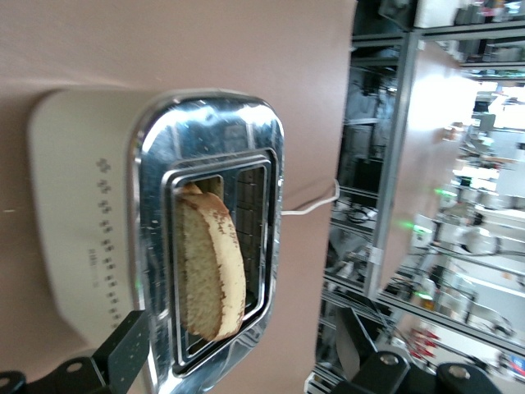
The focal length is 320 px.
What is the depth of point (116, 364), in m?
0.116
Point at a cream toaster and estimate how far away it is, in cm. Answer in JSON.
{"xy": [83, 213], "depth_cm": 21.6}
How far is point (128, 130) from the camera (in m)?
0.174
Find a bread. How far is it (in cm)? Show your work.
Pixel: (209, 271)
Edges: (207, 192), (214, 340)
Size in pixels = √((214 − 207)² + (340 − 192)²) = 148 px
True size ≈ 10.2 cm
Distance from the camera = focal length × true size / size in pixels = 320 × 10.2 / 148 = 22.1 cm
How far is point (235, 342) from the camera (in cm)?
28.6
